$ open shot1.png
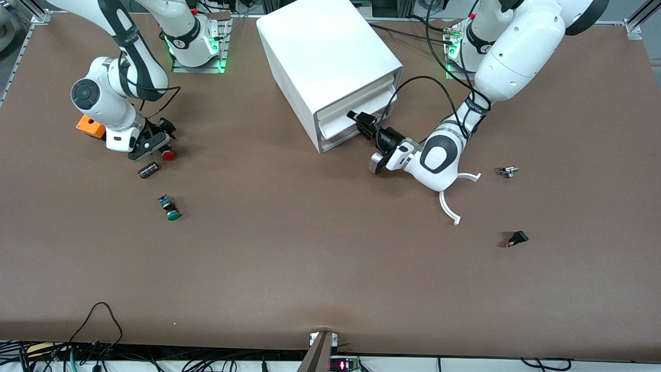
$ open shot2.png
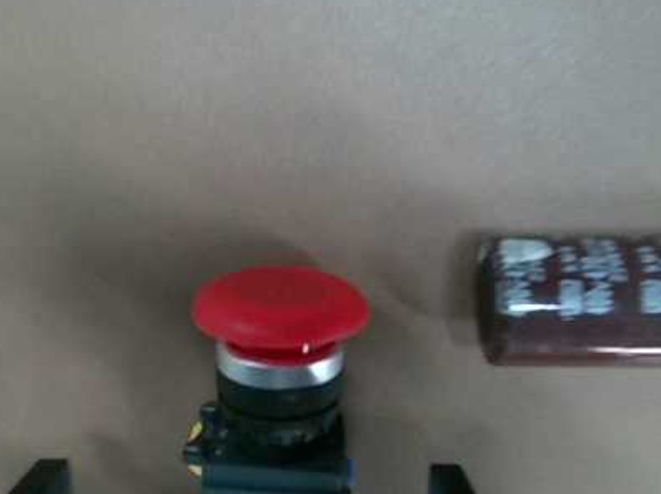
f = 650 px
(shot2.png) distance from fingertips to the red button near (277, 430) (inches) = 1.2
